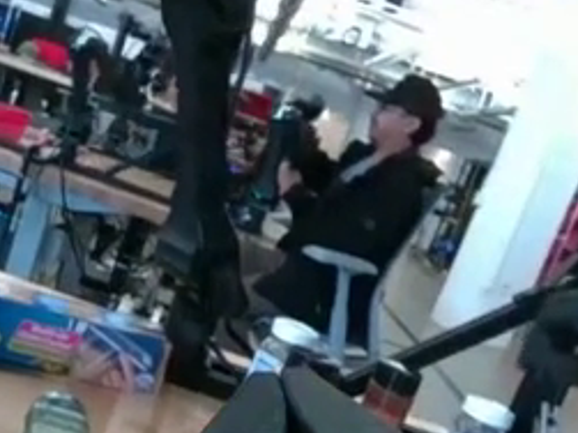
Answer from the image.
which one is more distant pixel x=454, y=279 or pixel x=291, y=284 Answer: pixel x=454, y=279
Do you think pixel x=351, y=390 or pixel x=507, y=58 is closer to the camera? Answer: pixel x=351, y=390
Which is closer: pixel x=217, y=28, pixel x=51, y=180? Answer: pixel x=217, y=28
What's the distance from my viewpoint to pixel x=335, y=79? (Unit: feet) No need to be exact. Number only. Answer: 15
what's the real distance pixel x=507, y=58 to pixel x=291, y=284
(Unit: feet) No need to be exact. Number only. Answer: 9
